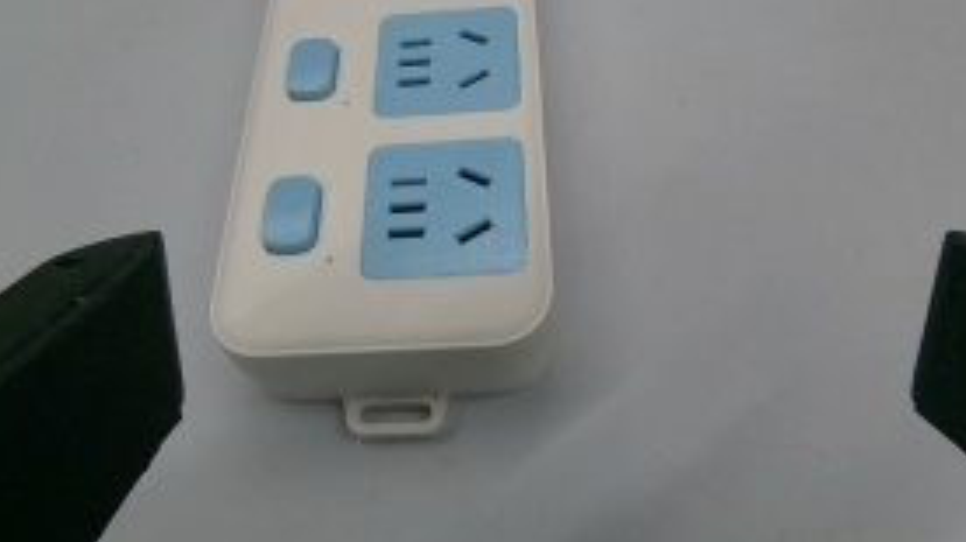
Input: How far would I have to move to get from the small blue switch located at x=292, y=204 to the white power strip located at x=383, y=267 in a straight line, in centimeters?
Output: 2.6 centimeters
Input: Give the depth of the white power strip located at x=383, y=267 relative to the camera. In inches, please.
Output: 6.1 inches
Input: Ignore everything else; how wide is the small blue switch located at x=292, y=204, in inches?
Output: 0.5 inches
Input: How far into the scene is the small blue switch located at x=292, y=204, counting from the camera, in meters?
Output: 0.162 meters
